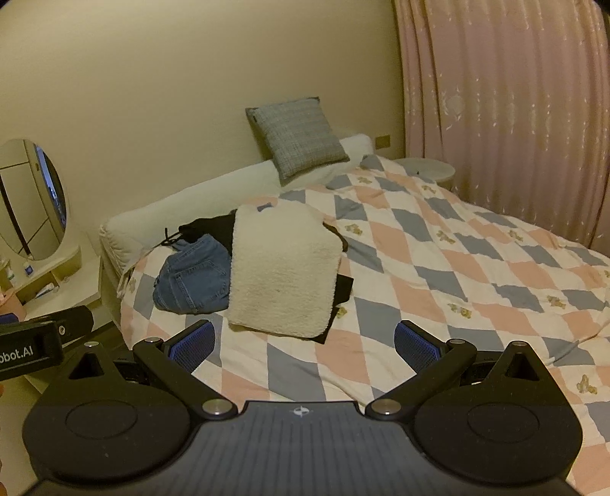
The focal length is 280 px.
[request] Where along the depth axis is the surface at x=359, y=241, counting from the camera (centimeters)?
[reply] I'd say 95.3cm.
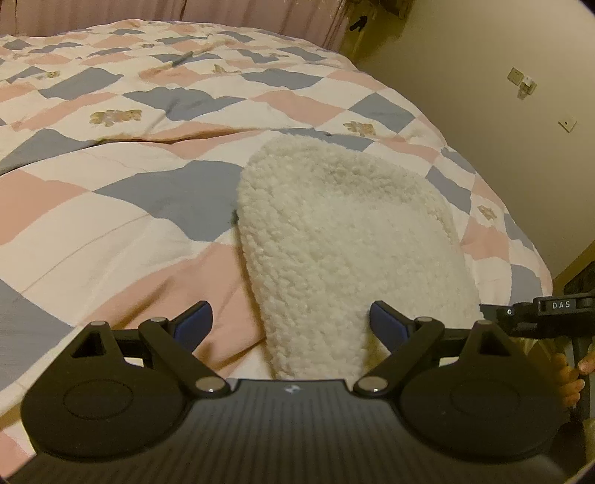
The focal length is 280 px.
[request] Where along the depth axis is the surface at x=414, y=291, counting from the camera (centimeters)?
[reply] I'd say 17.4cm.
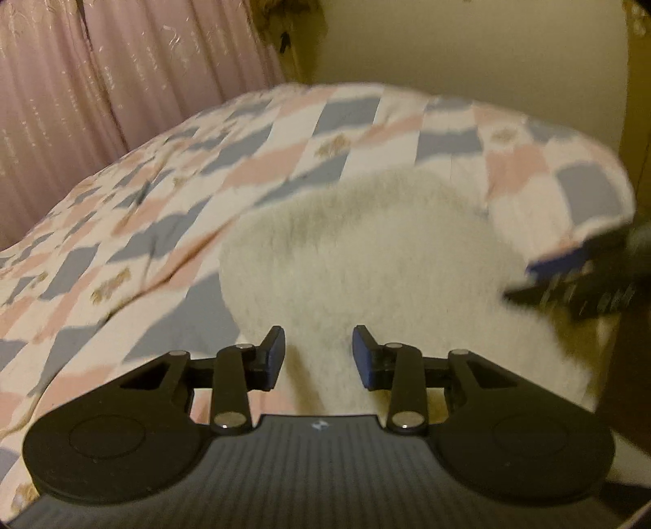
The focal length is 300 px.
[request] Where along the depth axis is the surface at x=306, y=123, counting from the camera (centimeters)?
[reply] I'd say 63.3cm.
